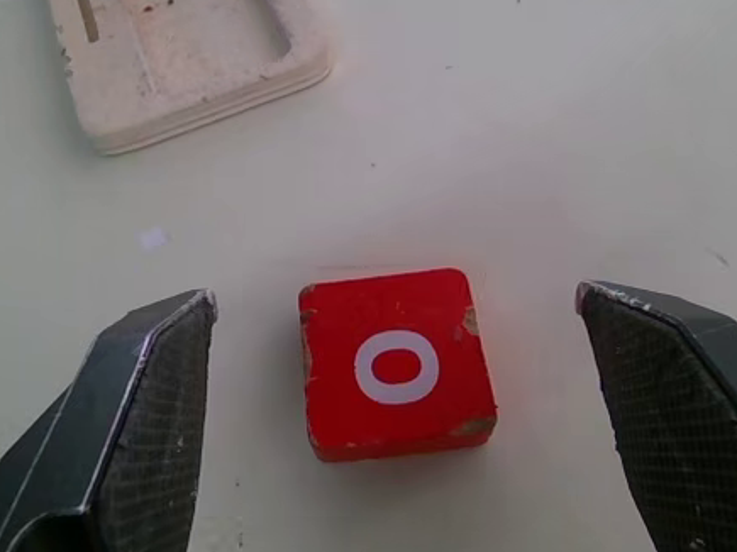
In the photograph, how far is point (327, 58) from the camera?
16.4 cm

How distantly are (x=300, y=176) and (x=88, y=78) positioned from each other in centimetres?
6.3

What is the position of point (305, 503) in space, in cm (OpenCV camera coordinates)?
(-1.1, 4.0, 11.6)

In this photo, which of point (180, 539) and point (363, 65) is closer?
point (180, 539)

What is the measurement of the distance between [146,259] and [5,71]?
0.077m

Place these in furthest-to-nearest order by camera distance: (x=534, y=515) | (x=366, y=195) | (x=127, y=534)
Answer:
1. (x=366, y=195)
2. (x=534, y=515)
3. (x=127, y=534)

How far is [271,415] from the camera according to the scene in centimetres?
12.4

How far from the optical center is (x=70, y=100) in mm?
167

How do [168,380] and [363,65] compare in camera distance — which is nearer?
[168,380]

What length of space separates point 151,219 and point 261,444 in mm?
58

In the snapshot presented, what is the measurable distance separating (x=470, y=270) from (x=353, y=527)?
54 millimetres

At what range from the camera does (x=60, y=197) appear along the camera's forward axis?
15.3 centimetres

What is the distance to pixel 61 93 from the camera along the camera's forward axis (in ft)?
0.551

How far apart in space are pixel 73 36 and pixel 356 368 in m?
0.125

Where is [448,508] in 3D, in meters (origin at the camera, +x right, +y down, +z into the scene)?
(0.013, 0.039, 0.113)

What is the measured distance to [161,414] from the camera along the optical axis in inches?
2.95

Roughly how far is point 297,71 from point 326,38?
1.4 cm

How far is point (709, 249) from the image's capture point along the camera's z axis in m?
0.133

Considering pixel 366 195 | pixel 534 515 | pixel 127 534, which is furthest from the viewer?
pixel 366 195

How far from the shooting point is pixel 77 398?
0.220ft

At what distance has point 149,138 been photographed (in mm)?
156

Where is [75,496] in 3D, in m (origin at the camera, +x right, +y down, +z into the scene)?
(-0.026, 0.019, 0.058)

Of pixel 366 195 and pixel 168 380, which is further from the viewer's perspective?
pixel 366 195
